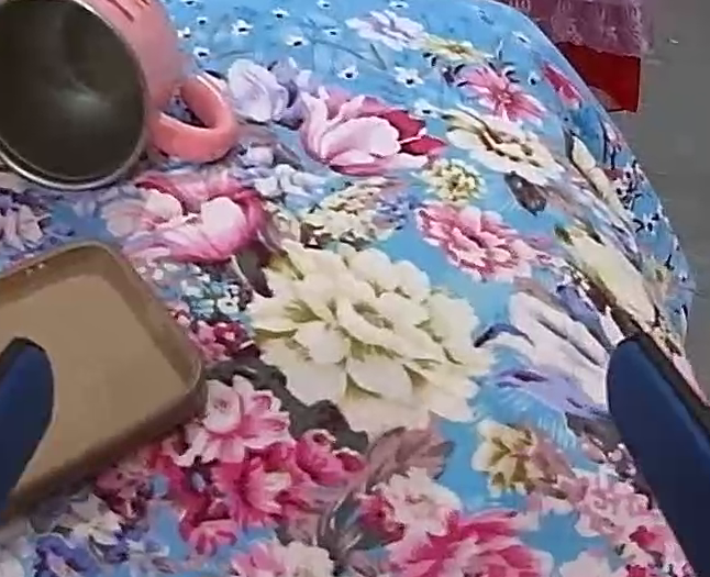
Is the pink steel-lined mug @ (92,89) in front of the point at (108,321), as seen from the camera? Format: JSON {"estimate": false}
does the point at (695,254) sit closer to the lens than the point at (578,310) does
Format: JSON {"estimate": false}
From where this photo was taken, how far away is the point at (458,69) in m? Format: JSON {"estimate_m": 0.289}
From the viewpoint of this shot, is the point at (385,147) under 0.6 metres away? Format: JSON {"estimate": true}
